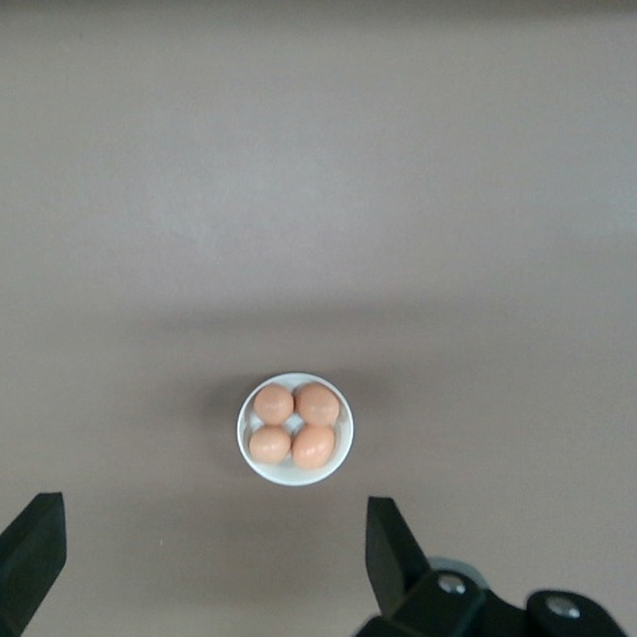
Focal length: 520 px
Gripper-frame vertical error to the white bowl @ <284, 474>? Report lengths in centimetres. down by 14.7 cm
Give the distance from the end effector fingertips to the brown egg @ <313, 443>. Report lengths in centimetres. about 37.7 cm
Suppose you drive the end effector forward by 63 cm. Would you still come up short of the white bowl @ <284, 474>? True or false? false
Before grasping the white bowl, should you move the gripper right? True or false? true
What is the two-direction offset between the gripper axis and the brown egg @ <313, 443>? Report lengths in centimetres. right by 7.5 cm; down by 10.9 cm
